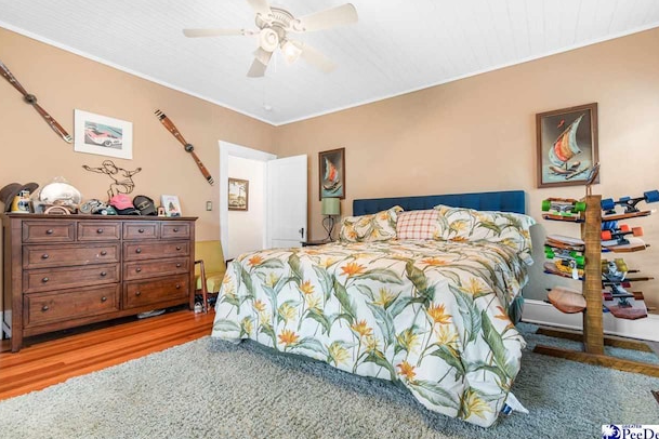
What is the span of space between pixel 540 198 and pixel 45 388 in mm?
4091

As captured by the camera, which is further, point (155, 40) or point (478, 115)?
point (478, 115)

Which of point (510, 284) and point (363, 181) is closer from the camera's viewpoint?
point (510, 284)

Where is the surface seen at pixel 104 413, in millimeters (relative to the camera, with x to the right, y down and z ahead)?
(-1101, 949, 1548)

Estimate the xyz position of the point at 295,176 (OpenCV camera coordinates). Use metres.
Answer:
(-0.51, -0.65, 4.84)

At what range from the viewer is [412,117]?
395 centimetres

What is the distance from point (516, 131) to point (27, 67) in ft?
15.1

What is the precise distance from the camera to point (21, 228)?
7.78 feet

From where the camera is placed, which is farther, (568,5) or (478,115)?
(478,115)

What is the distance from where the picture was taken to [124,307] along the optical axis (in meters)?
2.94

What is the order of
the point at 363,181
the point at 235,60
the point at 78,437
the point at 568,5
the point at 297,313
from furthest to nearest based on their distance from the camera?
1. the point at 363,181
2. the point at 235,60
3. the point at 568,5
4. the point at 297,313
5. the point at 78,437

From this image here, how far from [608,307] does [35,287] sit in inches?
167

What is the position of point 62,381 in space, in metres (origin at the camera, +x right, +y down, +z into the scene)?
(-1.60, 0.97, 1.89)

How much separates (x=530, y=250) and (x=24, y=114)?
4.55 m

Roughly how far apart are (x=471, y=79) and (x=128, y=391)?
4.09 m

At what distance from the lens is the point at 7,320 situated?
2547 mm

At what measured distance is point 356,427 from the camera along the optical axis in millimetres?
1460

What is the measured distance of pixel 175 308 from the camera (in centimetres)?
352

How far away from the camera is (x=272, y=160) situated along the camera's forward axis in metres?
5.12

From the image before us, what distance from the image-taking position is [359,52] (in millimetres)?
3086

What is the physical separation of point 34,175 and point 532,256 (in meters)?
4.69

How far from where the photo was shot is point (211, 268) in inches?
154

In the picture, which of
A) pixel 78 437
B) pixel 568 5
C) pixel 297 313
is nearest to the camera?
pixel 78 437
